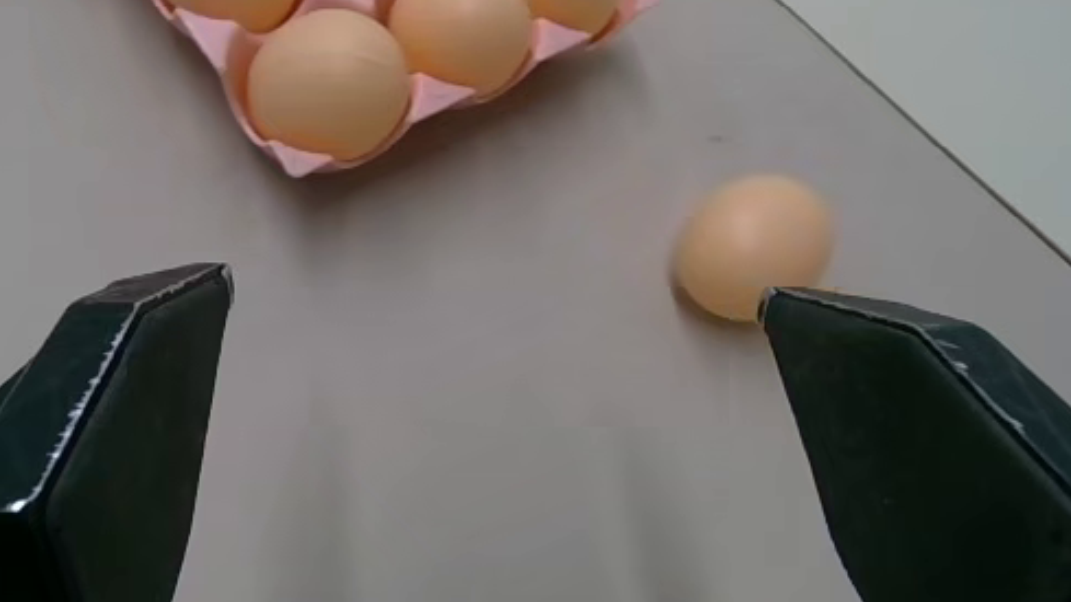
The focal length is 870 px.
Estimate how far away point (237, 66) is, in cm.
22.7
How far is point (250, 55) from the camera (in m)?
0.232
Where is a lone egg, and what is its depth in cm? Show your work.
Position in the image: (754, 246)
Edge pixels: (678, 289), (825, 203)
Size in pixels = sqrt((825 - 678)^2 + (289 - 203)^2) = 170 px
Physical size ≈ 4.5 cm
Distance = focal length * physical size / size in pixels = 870 * 4.5 / 170 = 23.0 cm
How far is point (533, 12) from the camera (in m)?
0.252
